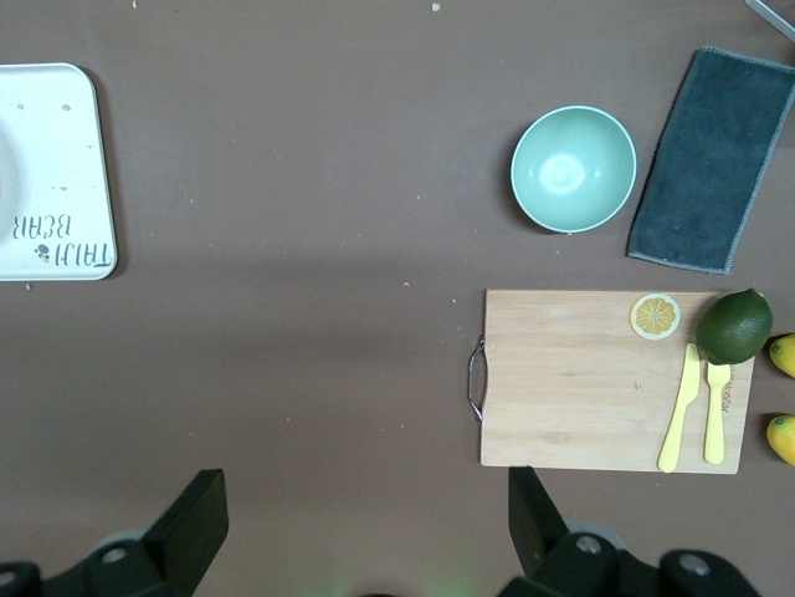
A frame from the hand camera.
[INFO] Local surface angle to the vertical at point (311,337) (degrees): 90
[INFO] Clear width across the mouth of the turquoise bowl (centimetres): 12.3
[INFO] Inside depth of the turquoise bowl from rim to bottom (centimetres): 3.6
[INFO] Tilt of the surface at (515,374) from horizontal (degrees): 1
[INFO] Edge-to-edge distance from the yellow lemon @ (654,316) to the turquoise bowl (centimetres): 11.0
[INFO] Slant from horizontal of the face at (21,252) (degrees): 2
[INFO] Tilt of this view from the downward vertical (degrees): 12
